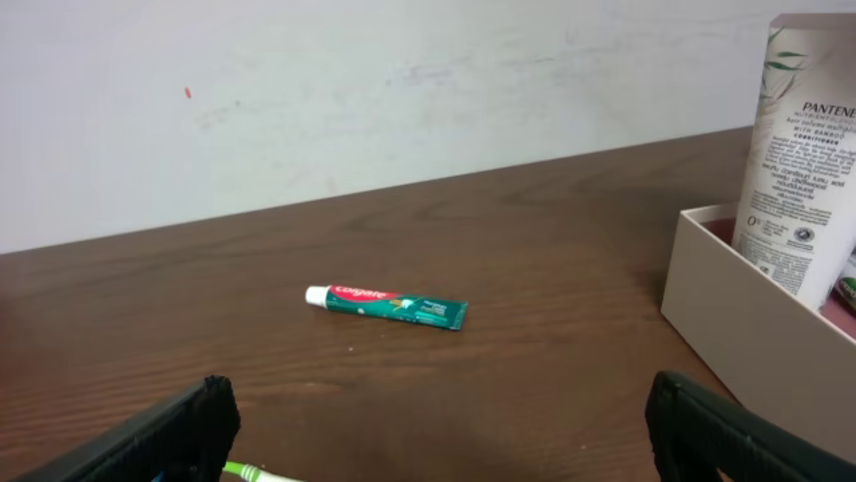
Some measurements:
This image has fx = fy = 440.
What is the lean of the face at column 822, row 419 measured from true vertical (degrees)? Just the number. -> 2
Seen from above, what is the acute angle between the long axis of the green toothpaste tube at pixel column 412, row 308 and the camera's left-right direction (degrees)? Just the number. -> 14
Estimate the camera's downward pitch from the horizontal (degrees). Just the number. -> 31
